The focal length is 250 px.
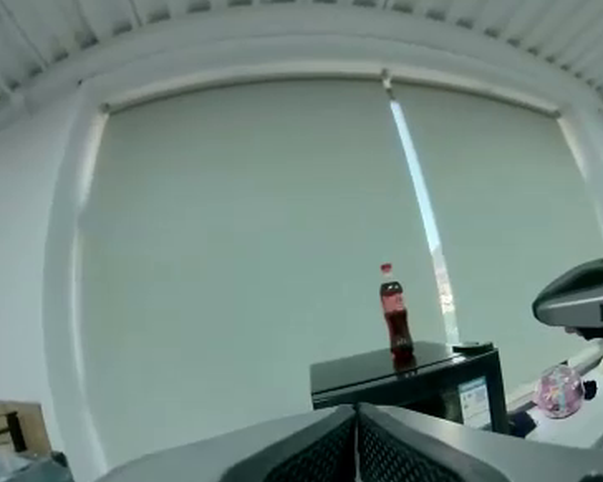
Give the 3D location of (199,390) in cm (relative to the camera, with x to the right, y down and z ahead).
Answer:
(-44.5, 59.8, 91.4)

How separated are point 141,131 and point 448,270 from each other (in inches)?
69.70

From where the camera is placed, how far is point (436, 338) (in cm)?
96.8

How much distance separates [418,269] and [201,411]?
3.764ft

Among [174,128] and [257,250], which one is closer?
[257,250]

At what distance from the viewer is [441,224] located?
1131 mm

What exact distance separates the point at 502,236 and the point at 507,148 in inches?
27.05

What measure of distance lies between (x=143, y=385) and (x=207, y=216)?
794 mm

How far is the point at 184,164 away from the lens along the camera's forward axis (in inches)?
47.99

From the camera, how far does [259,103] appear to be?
1.334 metres

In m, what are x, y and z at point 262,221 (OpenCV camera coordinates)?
(-0.172, -0.089, 1.127)

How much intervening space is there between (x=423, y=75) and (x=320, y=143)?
0.918 metres

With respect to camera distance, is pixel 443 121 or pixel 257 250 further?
pixel 443 121

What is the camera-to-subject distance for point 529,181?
4.076 feet

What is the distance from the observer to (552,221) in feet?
3.811

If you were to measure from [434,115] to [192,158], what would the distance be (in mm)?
1383

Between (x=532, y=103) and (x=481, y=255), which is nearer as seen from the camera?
(x=481, y=255)

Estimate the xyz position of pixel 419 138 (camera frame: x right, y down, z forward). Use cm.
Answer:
(64.3, -60.1, 128.9)

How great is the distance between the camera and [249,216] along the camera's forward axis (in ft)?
3.718

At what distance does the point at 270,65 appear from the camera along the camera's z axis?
1344 millimetres

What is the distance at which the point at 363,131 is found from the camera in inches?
50.64
